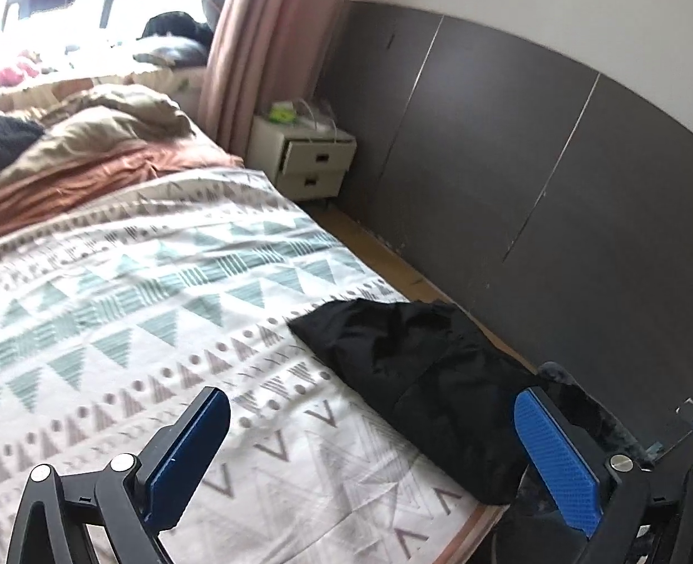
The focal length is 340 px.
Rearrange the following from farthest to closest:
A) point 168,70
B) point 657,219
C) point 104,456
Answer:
point 168,70 > point 657,219 > point 104,456

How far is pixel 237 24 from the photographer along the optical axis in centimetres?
109.9

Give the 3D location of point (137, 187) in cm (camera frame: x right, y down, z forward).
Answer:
(-49.8, -22.2, 67.7)

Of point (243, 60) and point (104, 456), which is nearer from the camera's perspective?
point (104, 456)

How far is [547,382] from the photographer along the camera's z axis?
1.121 metres

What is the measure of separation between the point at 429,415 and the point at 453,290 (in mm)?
1126

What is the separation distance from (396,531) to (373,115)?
164.2cm

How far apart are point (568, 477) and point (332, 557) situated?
330 mm

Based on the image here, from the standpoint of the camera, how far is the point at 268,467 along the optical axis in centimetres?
35.1

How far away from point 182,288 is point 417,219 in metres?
1.182

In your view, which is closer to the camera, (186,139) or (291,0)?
(186,139)

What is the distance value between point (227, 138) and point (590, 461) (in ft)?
5.531

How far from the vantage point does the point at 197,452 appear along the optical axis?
0.088m

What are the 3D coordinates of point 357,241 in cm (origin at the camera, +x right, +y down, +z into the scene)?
(5.4, -19.1, 162.4)

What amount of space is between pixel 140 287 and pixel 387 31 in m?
1.586

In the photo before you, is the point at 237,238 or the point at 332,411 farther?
the point at 237,238

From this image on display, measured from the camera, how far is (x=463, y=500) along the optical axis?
1.222 ft

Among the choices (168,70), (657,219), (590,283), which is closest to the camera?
(657,219)

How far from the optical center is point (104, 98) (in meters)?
0.805

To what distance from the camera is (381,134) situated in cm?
153.0

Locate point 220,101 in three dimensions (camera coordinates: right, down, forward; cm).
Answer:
(-57.8, -80.8, 131.1)

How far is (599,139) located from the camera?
88.1 cm

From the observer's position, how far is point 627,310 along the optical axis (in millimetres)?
945
